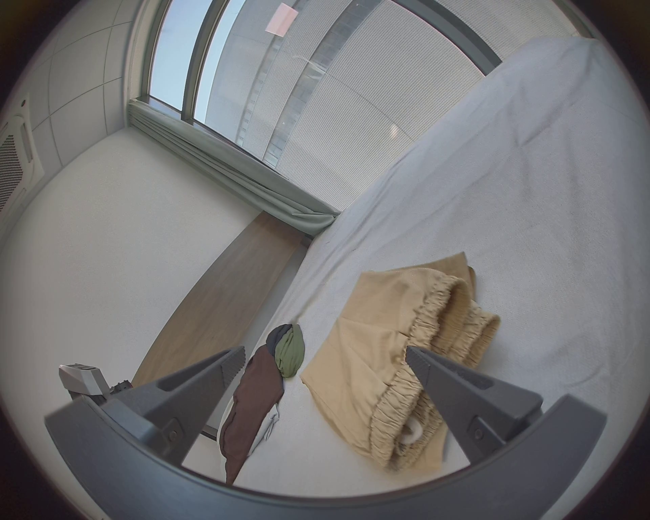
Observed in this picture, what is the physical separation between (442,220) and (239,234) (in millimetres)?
1187

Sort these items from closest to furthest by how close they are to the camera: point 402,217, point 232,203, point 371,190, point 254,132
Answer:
point 402,217 → point 371,190 → point 254,132 → point 232,203

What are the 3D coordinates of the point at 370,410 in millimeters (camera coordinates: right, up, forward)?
(41, -130, 121)

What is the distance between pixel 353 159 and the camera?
39.43 inches

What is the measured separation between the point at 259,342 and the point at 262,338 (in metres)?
0.035

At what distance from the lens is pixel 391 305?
0.653ft

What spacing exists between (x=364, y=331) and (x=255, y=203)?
4.107ft

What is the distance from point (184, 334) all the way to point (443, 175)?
47.93 inches

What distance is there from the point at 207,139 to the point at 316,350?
4.908ft

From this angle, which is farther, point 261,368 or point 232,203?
point 232,203

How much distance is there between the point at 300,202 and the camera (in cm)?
118.6

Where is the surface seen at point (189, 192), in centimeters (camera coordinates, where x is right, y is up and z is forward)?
(-103.2, 52.6, 108.2)

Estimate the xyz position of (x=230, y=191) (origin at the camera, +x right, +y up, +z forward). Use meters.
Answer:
(-0.751, 0.559, 1.254)

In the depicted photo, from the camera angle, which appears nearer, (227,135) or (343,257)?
(343,257)

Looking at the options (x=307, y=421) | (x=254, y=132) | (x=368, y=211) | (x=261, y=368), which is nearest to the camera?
(x=307, y=421)

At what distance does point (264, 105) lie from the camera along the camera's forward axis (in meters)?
0.879

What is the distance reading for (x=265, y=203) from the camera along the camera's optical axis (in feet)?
3.943

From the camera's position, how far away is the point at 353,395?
0.484 feet

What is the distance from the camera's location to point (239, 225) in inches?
47.08

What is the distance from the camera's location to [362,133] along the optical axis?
34.41 inches

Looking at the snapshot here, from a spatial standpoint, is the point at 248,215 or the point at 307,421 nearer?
the point at 307,421

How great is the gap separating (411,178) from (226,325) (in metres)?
1.073

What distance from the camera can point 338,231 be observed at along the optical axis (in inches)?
34.54
